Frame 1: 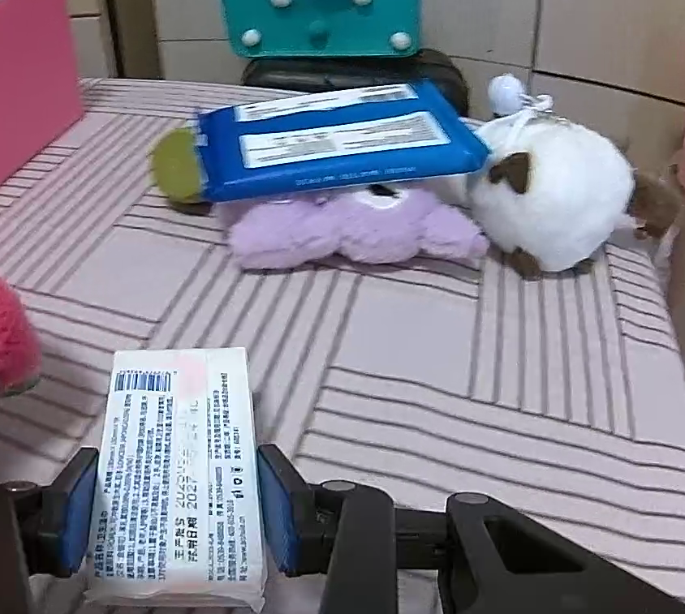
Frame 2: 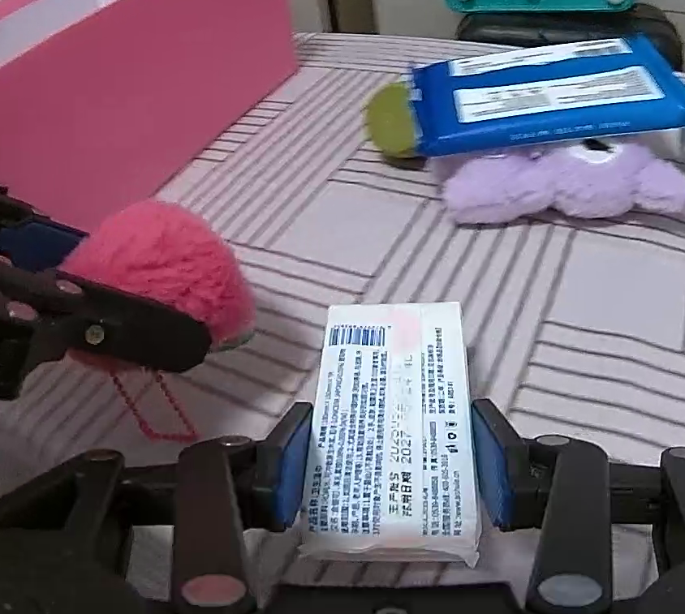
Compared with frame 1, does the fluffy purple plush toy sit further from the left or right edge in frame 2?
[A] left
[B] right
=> [A]
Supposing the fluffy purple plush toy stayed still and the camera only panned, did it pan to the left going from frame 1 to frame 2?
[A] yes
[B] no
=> [A]
